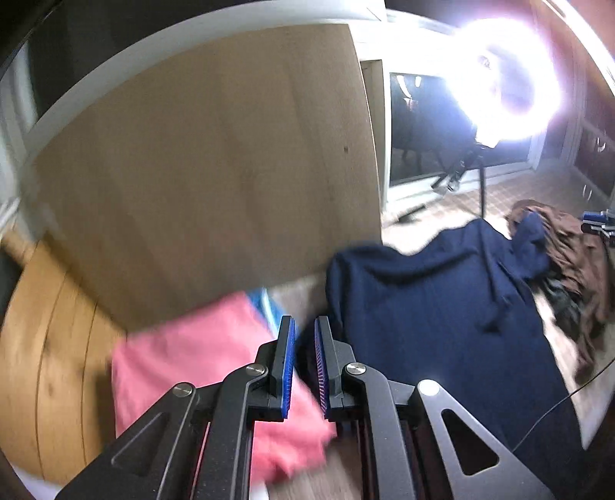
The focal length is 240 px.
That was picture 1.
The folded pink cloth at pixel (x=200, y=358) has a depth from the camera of 249 millimetres.
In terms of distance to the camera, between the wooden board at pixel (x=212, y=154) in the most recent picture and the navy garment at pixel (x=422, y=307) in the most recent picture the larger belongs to the navy garment.
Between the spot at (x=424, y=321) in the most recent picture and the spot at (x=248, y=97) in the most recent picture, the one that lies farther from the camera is the spot at (x=424, y=321) in the most recent picture.
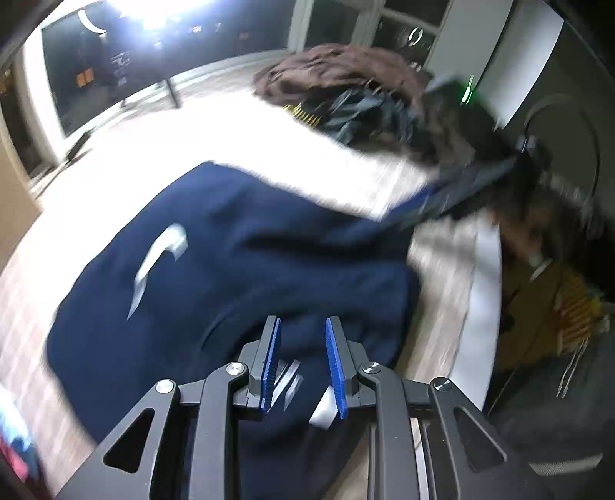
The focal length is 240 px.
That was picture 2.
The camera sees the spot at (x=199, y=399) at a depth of 61 millimetres.
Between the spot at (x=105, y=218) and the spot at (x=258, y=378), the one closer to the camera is the spot at (x=258, y=378).
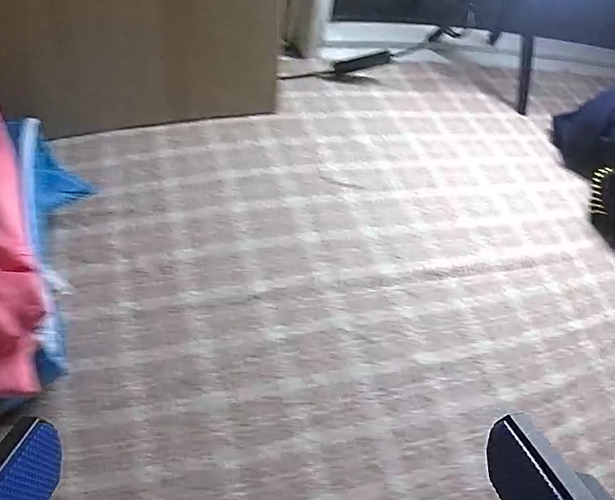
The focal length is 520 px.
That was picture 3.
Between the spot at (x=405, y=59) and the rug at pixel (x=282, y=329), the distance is 436 millimetres.
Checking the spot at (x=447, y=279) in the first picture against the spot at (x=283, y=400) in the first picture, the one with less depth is the spot at (x=283, y=400) in the first picture.
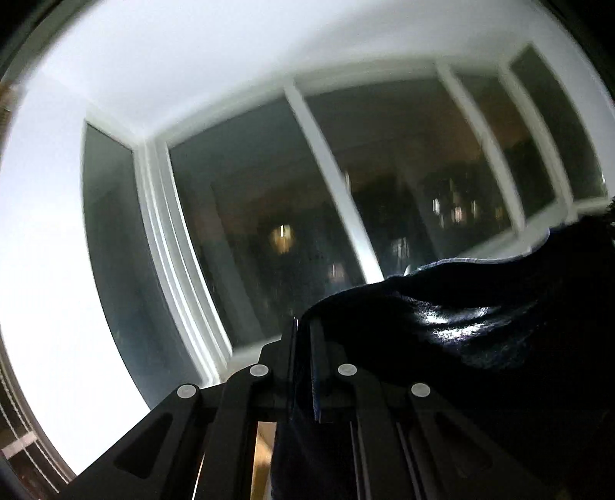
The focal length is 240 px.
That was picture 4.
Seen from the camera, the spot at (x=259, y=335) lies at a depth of 879 millimetres.
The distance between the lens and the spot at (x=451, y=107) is 837 millimetres.
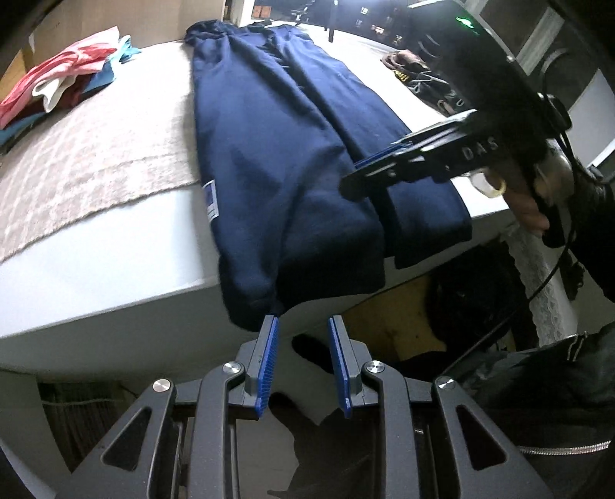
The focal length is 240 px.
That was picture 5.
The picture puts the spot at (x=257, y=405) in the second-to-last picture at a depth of 68 millimetres.
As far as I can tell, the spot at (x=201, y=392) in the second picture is 64 millimetres from the camera.
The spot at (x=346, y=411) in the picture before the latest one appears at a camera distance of 68 millimetres.
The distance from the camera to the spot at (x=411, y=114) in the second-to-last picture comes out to 850 millimetres.
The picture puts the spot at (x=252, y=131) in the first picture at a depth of 257 millimetres.
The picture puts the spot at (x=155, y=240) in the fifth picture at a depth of 164 millimetres.
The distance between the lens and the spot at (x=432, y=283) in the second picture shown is 254 millimetres.
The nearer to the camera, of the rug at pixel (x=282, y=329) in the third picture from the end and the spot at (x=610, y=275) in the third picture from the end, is the rug at pixel (x=282, y=329) in the third picture from the end.
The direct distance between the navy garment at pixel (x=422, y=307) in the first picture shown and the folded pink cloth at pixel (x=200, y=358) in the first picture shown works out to 319 millimetres.
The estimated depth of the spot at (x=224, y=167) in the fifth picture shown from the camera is 179 millimetres.
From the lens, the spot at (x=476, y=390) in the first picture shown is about 227 millimetres away.
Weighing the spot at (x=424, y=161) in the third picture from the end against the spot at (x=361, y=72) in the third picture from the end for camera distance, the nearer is the spot at (x=424, y=161) in the third picture from the end.
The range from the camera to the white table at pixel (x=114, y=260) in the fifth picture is 148 millimetres.
